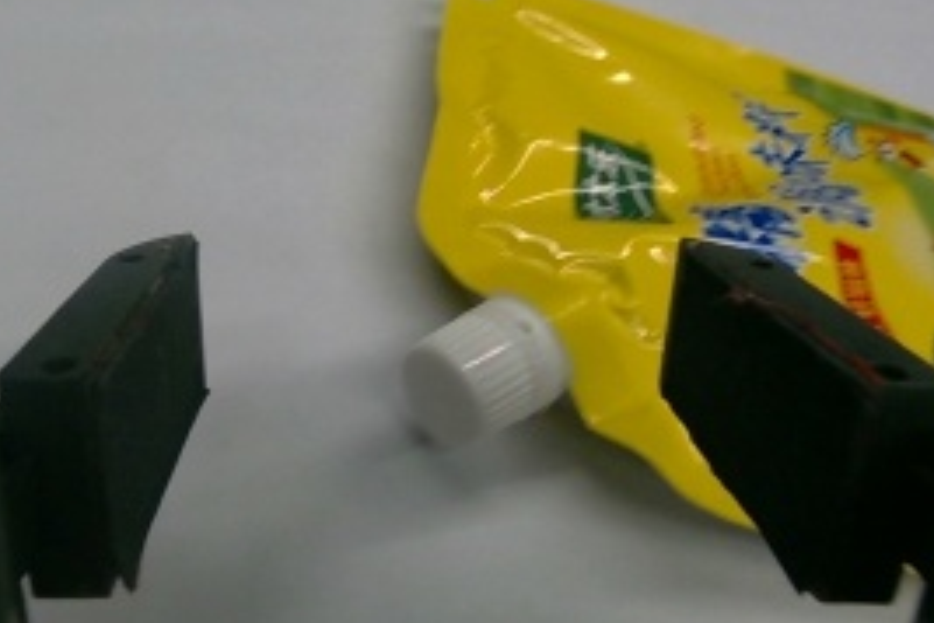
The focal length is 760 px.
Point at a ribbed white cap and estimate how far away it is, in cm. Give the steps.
Position in the image: (491, 365)
Endpoints: (413, 416), (550, 332)
Size in the image = sqrt((550 - 413)**2 + (416 - 332)**2) = 161 px
True size ~ 2.9 cm
Depth = focal length * true size / size in the image = 760 * 2.9 / 161 = 13.7 cm
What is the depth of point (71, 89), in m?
0.18
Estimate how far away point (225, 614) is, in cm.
11.5
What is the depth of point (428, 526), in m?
0.13
